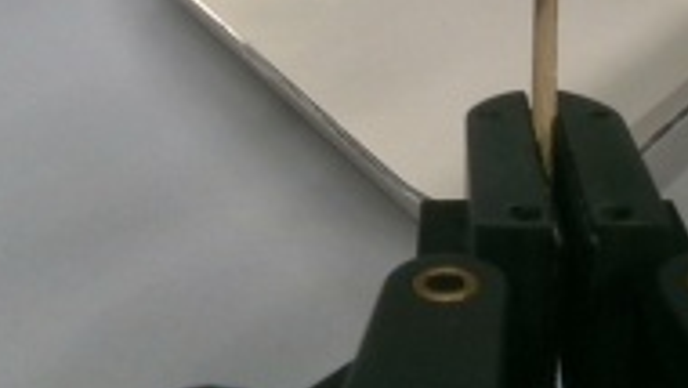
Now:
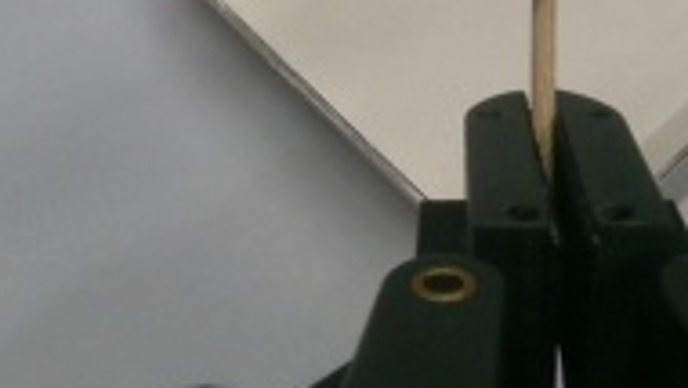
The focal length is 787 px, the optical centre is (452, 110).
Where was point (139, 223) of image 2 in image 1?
[121, 221]
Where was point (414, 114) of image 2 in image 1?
[397, 112]
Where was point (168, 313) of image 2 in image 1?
[149, 308]
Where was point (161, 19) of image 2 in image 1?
[146, 29]
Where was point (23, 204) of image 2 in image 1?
[5, 206]
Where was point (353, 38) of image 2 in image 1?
[336, 42]
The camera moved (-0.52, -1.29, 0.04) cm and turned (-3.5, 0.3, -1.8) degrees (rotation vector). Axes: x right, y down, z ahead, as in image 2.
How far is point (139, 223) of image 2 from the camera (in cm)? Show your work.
Same point in image 1: (121, 221)
Lens distortion: small
With the camera's turn undone = (121, 221) rotated by (3.5, -0.3, 1.8) degrees = (116, 162)
Parallax in y = 162 - 223 = -61 px
Pixels from centre = 162 - 110 = 52 px
Depth = (focal length * move down - pixels from centre * move ahead) / parallax = (787 * (-1.29) - 52 * 0.04) / (-61) = (-1015.23 - 2.08) / (-61) = -1017.31 / (-61) = 16.7 cm
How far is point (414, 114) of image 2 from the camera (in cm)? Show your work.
Same point in image 1: (397, 112)
Lens distortion: small
With the camera's turn undone = (397, 112) rotated by (3.5, -0.3, 1.8) degrees = (393, 62)
Parallax in y = 62 - 114 = -52 px
Pixels from centre = 62 - 110 = -48 px
Depth = (focal length * move down - pixels from centre * move ahead) / parallax = (787 * (-1.29) - (-48) * 0.04) / (-52) = (-1015.23 - (-1.92)) / (-52) = -1013.31 / (-52) = 19.5 cm
